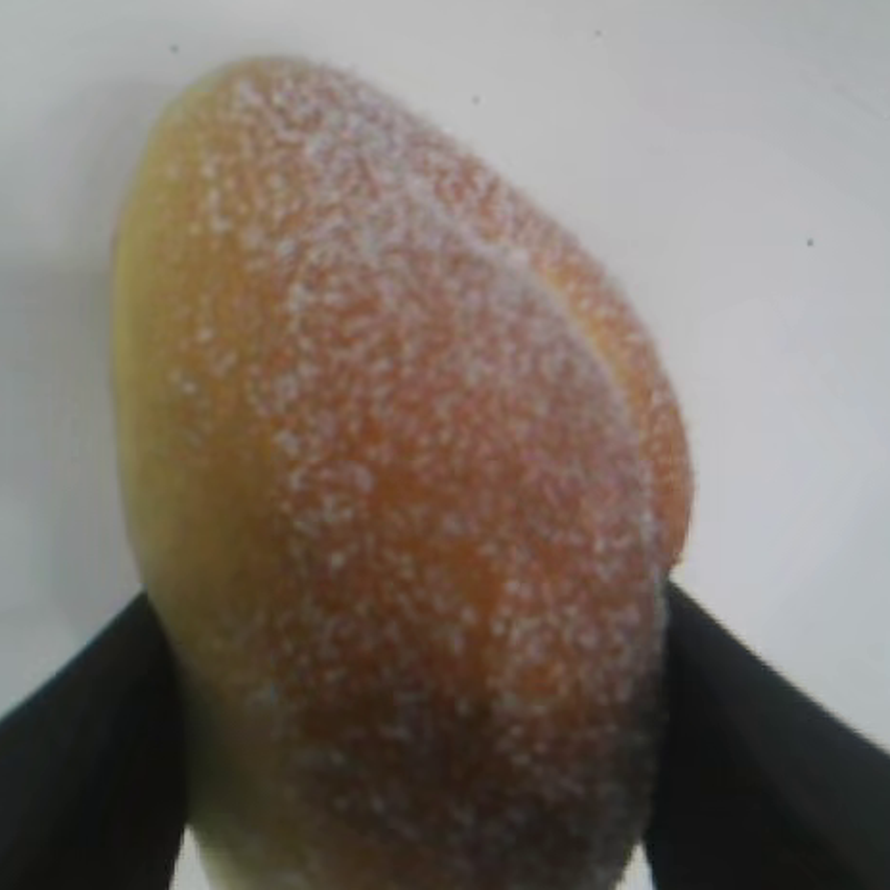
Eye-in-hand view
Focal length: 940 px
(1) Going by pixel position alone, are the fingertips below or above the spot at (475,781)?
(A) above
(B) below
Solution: (A)
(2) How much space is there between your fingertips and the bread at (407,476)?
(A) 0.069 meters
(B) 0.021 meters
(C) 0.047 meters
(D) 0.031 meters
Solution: (C)
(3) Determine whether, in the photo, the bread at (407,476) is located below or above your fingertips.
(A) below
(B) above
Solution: (B)
